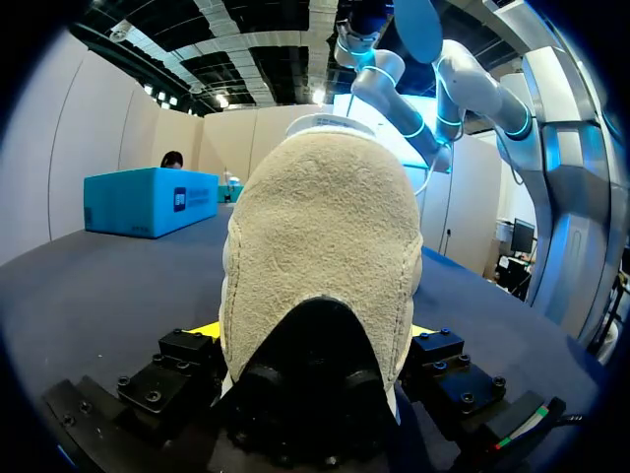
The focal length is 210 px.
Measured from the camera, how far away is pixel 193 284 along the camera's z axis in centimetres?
19.9

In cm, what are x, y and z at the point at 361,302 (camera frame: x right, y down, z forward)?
(1.6, 2.0, 6.6)

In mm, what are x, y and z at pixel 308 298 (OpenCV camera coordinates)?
(-1, 18, 65)

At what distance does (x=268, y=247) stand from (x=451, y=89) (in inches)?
19.58

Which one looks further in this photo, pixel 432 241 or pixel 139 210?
pixel 432 241

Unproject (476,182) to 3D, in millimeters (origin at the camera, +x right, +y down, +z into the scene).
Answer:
(1989, -710, 1877)

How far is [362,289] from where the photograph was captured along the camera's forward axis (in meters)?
0.067

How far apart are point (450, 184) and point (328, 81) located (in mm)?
3663

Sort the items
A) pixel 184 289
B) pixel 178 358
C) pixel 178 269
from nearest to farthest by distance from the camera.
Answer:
pixel 178 358 < pixel 184 289 < pixel 178 269

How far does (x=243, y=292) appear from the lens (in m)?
0.069

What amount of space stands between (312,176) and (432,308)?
8.22 inches

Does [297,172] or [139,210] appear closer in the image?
[297,172]

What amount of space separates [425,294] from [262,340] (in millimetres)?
237

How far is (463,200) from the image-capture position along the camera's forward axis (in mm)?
1964

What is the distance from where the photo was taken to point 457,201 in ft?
6.505

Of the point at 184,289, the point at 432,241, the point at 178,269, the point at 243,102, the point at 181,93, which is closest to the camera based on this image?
the point at 184,289

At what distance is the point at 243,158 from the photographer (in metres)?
2.301

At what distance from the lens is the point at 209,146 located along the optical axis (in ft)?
7.656

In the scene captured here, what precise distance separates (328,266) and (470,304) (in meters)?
0.252

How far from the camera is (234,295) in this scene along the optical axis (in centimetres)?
7.0

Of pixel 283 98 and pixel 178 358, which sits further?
pixel 283 98

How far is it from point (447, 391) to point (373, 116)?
73.42 inches

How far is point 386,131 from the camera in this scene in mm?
1464
